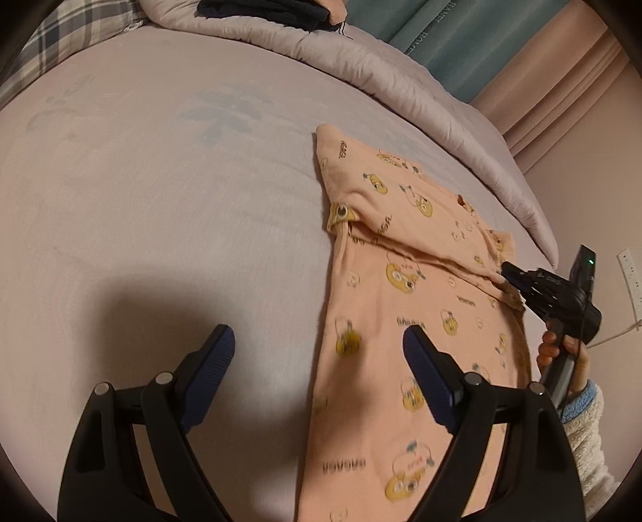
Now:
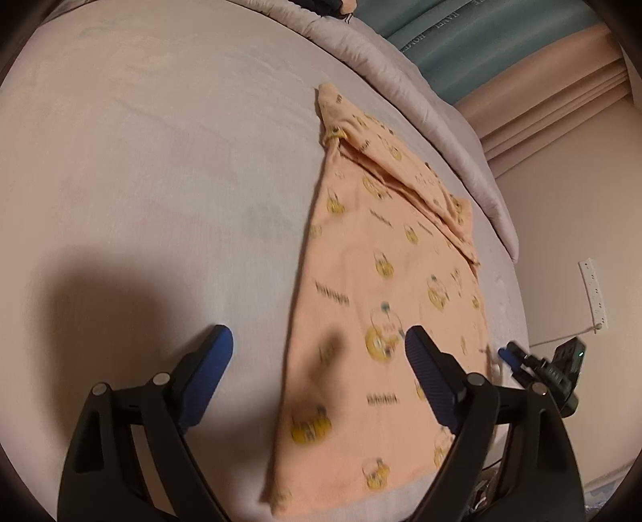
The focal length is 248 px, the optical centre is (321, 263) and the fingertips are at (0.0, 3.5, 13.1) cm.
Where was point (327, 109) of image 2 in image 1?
[329, 171]
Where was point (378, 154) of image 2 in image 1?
[404, 230]
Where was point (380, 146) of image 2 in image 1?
[404, 211]
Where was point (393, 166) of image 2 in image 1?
[424, 238]
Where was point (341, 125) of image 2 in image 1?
[349, 201]
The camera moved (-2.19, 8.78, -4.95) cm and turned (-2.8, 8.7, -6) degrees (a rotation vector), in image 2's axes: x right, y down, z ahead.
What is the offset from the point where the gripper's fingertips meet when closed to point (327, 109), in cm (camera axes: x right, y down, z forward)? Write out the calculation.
Same point in image 1: (329, 171)
Lens distortion: too large to triangulate
Depth ≈ 24.4 cm
Right of the camera ≈ 0.7 cm
Down from the camera ≈ -17.6 cm
From the fingertips = (right, down, depth) - fingertips = (0.7, -17.6, 24.4) - (0.0, 3.5, 13.1) = (0.7, -21.1, 11.3) cm
Between the fingers? no
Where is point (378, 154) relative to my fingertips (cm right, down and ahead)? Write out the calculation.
Same point in image 1: (404, 230)
Lens distortion: too large to triangulate
Depth ≈ 24.5 cm
Right of the camera ≈ 6.2 cm
Down from the camera ≈ -11.8 cm
From the fingertips = (right, down, depth) - fingertips = (6.2, -11.8, 24.5) - (0.0, 3.5, 13.1) = (6.2, -15.3, 11.4) cm
Between the fingers? no
